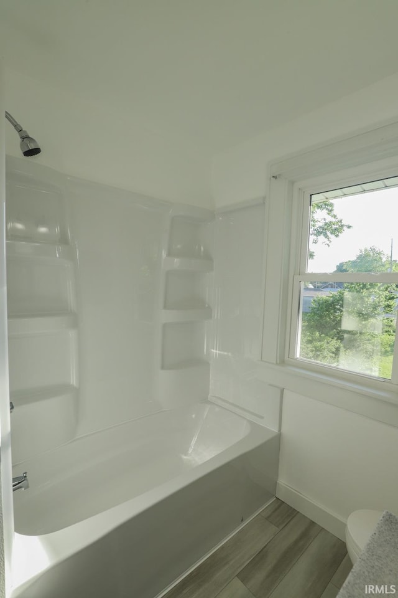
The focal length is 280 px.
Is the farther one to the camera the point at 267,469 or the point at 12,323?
the point at 267,469

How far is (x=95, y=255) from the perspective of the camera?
1.75m

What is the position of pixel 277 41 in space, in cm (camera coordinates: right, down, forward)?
(32, -105, 114)

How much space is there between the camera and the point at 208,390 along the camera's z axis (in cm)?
232

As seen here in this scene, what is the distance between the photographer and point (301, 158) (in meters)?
1.65

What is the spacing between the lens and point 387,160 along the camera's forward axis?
1.45m

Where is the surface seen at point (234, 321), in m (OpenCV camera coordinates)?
(0.27, 0.17, 2.14)

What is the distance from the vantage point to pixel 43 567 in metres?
0.92

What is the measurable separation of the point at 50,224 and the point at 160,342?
3.45ft

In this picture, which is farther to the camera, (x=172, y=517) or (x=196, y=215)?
(x=196, y=215)

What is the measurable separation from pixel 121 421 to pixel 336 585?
55.8 inches

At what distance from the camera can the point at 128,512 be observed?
1.13m

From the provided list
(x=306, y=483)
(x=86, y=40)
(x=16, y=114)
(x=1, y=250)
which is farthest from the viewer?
(x=306, y=483)

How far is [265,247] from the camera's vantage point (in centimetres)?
187

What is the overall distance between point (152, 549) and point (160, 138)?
2.30 m

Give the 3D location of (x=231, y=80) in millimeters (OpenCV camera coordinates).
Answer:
(157, -1071, 1373)

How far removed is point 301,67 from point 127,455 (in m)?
2.40

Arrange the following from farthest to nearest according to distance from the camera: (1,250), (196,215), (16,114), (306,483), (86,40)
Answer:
1. (196,215)
2. (306,483)
3. (16,114)
4. (86,40)
5. (1,250)

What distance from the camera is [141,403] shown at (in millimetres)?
2029

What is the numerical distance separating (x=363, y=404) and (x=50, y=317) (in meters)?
1.73

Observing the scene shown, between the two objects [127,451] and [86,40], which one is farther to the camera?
[127,451]

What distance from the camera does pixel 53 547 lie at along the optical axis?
986mm

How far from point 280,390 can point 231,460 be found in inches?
21.5
